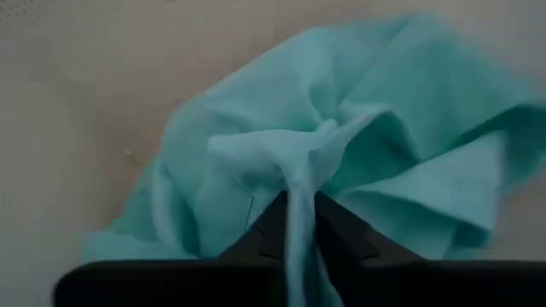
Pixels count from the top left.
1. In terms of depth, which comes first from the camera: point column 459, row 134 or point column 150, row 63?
point column 459, row 134
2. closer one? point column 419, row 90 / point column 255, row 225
point column 255, row 225
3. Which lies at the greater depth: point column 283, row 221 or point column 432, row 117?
point column 432, row 117
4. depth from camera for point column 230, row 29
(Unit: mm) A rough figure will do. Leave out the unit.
215
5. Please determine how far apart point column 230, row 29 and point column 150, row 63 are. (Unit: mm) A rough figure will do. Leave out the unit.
67
